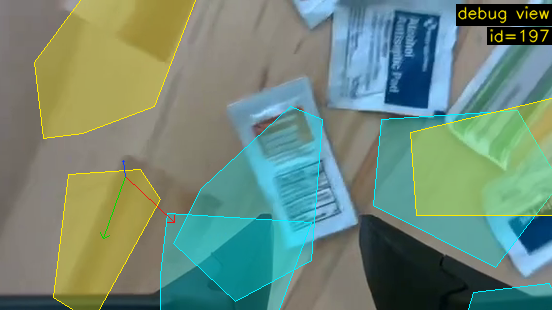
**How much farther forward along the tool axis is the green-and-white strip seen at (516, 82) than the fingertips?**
45 mm.

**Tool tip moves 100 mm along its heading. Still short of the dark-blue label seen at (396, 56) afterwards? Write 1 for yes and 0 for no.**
0

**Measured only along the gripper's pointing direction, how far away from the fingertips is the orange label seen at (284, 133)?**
36 mm.

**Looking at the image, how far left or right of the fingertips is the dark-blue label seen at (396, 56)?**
Right: 34 mm.

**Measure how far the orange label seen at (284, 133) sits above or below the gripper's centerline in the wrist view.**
Up: 27 mm.

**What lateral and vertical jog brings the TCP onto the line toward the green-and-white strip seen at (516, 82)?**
Right: 88 mm and up: 48 mm.

